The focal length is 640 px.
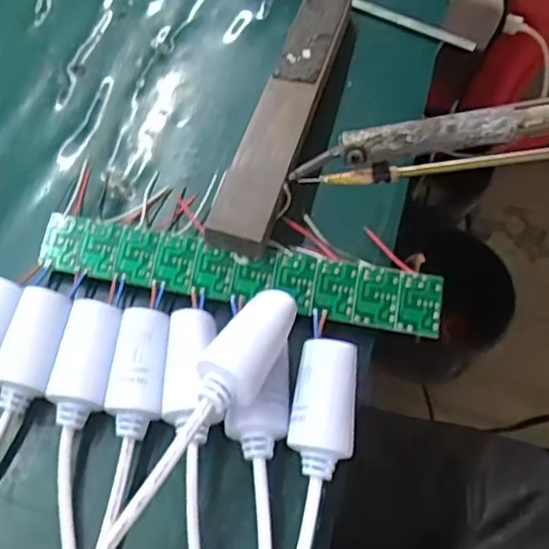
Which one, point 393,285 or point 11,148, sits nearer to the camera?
point 393,285

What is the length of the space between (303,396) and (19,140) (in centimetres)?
21.8

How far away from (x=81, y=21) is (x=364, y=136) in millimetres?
243

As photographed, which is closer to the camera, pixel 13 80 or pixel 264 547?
pixel 264 547

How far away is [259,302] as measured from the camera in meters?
0.270

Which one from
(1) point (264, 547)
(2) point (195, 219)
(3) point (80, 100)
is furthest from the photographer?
(3) point (80, 100)

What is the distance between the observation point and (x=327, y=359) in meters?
0.269

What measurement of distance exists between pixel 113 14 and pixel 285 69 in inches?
5.32

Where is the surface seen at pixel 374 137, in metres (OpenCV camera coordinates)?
(0.038, -0.052, 0.245)

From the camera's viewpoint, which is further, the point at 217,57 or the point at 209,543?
the point at 217,57

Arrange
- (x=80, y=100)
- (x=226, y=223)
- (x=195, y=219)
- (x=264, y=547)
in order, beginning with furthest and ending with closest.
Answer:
(x=80, y=100)
(x=195, y=219)
(x=226, y=223)
(x=264, y=547)

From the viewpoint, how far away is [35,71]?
1.224 ft

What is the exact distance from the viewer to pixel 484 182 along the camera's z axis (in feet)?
3.341

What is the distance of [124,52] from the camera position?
38.2cm

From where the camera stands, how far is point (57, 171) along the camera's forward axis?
1.123ft

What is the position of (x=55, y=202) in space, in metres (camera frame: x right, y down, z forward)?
(-0.118, -0.038, 0.335)

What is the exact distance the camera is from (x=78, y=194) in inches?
13.25

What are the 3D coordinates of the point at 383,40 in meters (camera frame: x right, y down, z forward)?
(0.067, -0.144, 0.391)

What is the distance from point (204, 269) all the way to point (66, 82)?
0.159m

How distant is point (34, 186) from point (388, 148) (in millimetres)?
197

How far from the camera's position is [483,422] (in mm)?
1181

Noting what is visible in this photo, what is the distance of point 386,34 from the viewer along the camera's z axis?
39.1 cm

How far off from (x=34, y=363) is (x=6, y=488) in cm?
5.3
